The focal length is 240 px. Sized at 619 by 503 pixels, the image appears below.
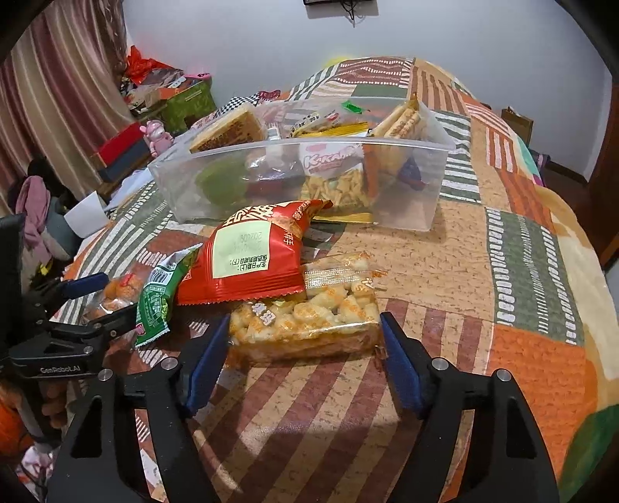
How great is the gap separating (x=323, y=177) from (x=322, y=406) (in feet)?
0.450

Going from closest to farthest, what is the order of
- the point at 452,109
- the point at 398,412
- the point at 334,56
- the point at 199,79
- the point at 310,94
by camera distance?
the point at 398,412
the point at 452,109
the point at 310,94
the point at 334,56
the point at 199,79

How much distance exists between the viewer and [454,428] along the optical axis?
42 millimetres

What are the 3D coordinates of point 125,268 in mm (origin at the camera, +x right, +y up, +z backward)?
(-193, -13, -208)

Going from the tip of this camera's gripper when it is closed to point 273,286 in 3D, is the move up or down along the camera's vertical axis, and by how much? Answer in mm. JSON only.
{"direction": "up", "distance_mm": 23}

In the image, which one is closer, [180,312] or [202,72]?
[180,312]

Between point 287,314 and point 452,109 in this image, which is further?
point 452,109

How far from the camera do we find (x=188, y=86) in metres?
1.230

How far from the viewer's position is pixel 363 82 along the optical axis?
0.402 m

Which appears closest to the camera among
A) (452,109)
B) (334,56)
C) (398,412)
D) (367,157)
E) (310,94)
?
(398,412)

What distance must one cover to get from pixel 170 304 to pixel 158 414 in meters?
0.082

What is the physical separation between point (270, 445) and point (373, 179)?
159mm

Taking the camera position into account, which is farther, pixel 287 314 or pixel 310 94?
pixel 310 94

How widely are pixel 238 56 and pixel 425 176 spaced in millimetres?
1747

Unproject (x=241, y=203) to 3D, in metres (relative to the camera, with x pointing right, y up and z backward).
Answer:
(-0.052, 0.046, -0.197)

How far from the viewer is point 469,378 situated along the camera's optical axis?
0.206ft

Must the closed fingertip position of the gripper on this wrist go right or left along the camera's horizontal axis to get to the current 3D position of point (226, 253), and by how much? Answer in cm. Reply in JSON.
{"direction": "left", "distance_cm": 4.0}

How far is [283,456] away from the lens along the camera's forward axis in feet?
0.241

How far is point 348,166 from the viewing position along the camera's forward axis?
0.474 feet

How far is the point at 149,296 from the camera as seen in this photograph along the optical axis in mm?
123

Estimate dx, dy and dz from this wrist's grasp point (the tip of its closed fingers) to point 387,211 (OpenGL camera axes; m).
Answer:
(0.059, 0.069, -0.034)

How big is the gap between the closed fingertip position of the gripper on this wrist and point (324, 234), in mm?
74

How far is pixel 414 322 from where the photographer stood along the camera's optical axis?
4.56 inches

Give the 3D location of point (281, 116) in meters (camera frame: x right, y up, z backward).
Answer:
(-0.026, 0.171, -0.255)

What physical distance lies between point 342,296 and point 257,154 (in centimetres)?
11.2

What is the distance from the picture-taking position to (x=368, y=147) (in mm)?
128

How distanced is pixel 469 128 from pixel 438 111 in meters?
0.061
